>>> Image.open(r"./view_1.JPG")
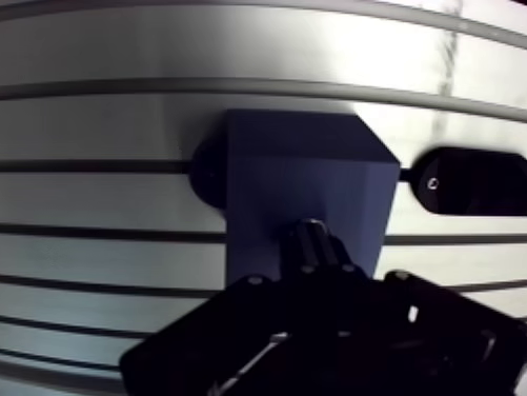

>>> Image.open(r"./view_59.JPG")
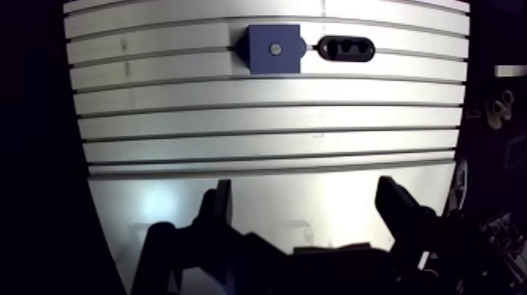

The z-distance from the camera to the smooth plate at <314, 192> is 22.8 in.
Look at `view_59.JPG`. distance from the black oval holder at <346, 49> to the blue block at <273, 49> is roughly 5.1 in
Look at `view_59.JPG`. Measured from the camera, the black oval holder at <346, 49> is 17.9 in away.
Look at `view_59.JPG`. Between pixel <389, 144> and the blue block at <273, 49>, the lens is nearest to the blue block at <273, 49>.
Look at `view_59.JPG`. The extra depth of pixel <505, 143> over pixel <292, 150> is 42.3 in.
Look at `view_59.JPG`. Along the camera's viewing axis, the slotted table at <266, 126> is 21.0 in out.
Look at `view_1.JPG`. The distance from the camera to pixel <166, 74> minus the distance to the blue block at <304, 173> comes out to 1.7 in.
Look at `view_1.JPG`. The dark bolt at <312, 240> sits 6.3 in from the camera.
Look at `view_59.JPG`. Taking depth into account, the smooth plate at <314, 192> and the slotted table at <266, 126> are 6.4 in apart.
